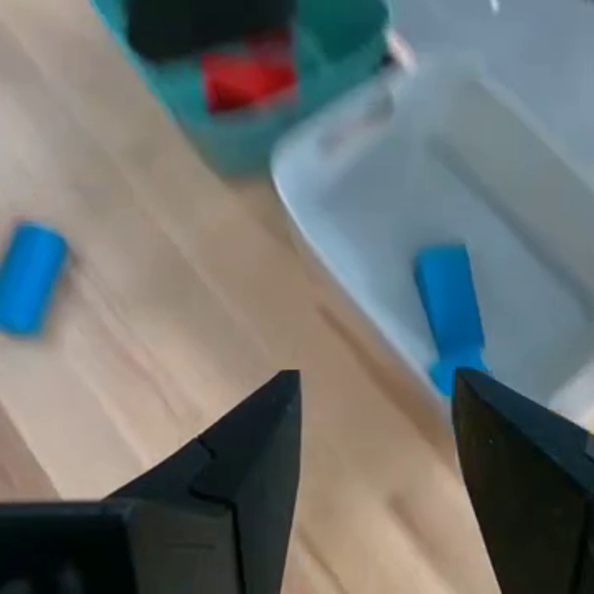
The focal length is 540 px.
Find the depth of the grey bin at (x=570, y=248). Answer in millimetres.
Somewhere near 330mm.

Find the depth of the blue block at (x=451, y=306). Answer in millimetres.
Somewhere near 325mm.

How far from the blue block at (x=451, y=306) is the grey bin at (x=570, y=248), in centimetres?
I'd say 8.3cm.

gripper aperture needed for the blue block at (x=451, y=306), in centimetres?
3.1cm

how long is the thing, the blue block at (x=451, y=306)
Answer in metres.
Roughly 0.065m.

